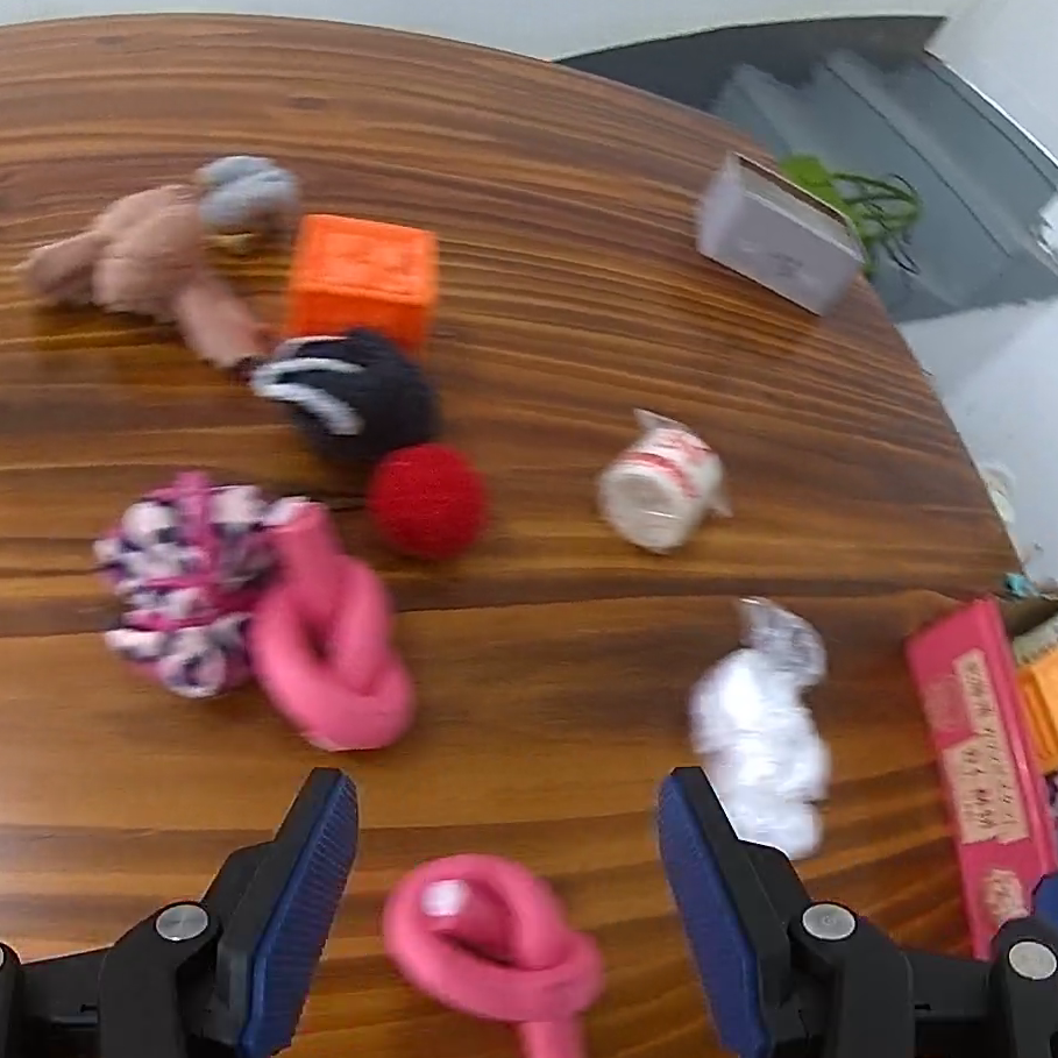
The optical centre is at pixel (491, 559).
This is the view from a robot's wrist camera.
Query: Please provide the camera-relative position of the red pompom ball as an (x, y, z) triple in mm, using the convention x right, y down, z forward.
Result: -26, -32, 235
